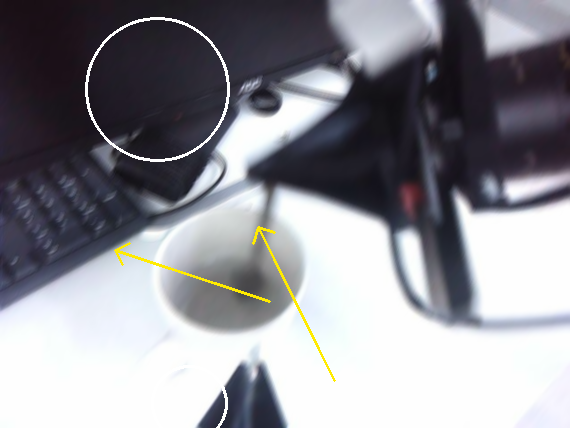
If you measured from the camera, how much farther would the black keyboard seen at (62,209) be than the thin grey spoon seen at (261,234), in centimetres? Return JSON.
{"value_cm": 8.7}
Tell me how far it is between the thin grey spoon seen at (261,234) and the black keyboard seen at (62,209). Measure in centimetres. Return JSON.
{"value_cm": 19.5}
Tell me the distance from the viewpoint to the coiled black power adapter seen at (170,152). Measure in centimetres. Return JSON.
{"value_cm": 39.0}
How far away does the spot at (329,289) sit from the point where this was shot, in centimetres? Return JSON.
{"value_cm": 36.2}
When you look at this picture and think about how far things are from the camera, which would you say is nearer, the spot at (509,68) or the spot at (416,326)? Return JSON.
{"value": "spot at (509,68)"}
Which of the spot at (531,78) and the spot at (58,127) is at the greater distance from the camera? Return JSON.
{"value": "spot at (58,127)"}
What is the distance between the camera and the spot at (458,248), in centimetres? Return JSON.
{"value_cm": 15.0}
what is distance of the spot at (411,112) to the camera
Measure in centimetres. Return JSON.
{"value_cm": 16.6}
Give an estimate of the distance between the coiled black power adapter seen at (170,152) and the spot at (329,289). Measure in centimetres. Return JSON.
{"value_cm": 20.0}
